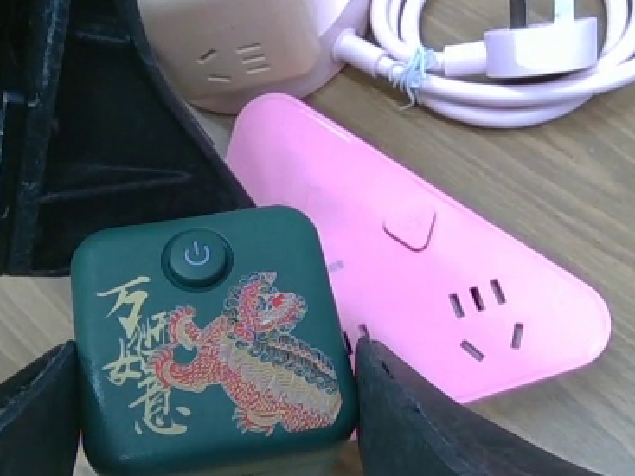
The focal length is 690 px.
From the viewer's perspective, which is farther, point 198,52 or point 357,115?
point 357,115

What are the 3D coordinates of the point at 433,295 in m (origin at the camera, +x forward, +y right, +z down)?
(0.213, 0.035, 0.018)

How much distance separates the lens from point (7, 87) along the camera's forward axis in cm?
14.6

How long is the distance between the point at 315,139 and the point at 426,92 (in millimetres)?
56

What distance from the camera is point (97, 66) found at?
0.157 meters

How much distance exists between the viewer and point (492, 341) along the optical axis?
20.6 cm

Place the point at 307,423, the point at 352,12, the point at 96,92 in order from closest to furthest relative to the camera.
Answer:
the point at 307,423
the point at 96,92
the point at 352,12

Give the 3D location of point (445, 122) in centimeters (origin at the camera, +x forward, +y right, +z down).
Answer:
(27.0, 4.8, -4.4)

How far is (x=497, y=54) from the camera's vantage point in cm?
24.7

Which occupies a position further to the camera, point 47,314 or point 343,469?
point 47,314

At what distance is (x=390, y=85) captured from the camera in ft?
0.920

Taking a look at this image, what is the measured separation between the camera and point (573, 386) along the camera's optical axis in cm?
23.0

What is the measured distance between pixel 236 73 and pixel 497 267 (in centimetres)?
11.2

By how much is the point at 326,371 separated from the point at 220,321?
24mm

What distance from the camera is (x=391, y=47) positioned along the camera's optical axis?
0.268m

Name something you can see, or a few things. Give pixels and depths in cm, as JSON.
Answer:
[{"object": "white plug", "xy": [545, 51], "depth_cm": 23.9}, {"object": "dark green cube plug", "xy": [208, 345], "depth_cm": 13.9}]

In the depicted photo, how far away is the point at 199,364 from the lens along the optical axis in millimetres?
137
